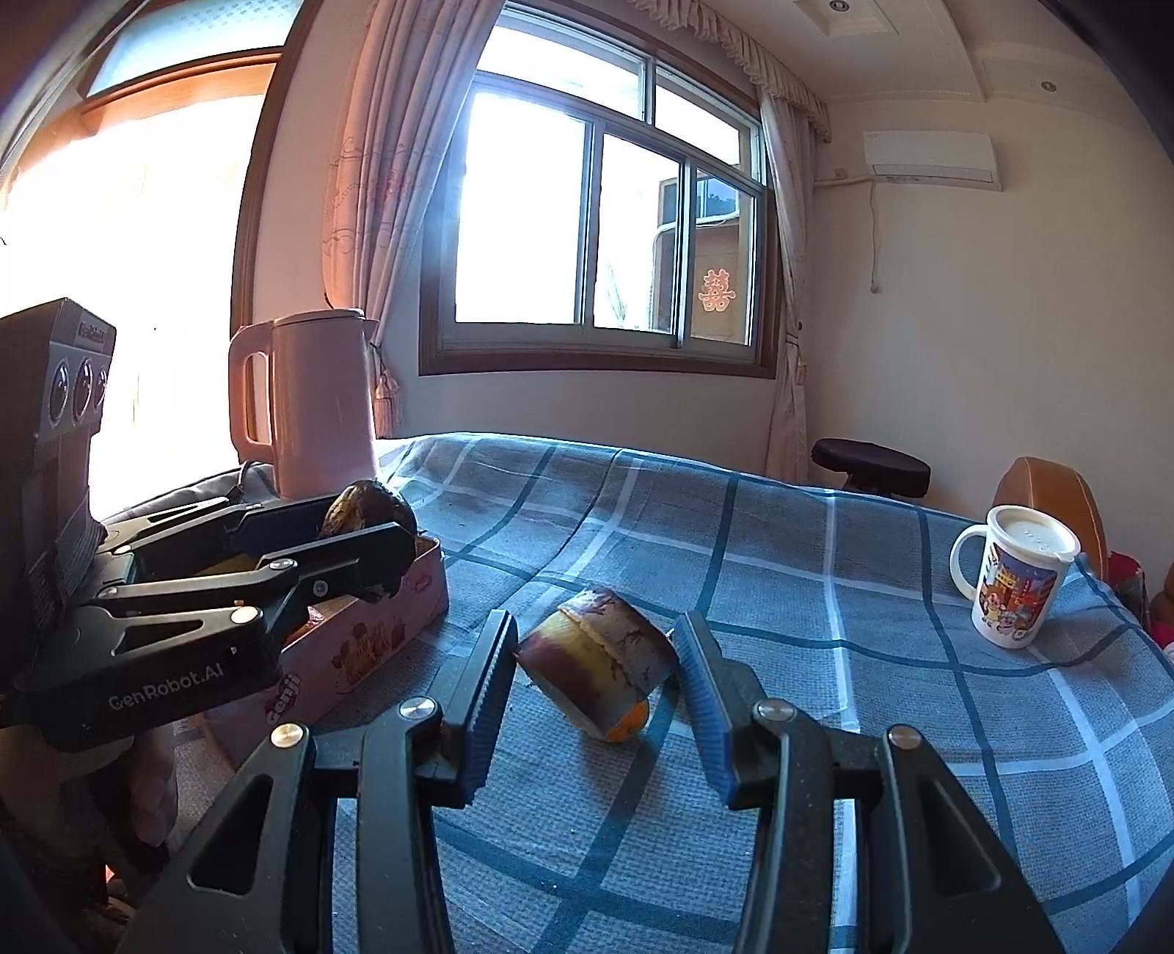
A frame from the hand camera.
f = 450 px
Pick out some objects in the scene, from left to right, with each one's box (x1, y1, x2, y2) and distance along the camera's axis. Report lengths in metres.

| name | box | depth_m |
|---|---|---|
| pink cardboard box | [203, 536, 448, 766] | 0.209 |
| pink electric kettle | [228, 310, 378, 499] | 0.436 |
| pink curtain | [760, 92, 817, 484] | 2.262 |
| black stool | [811, 439, 931, 499] | 1.693 |

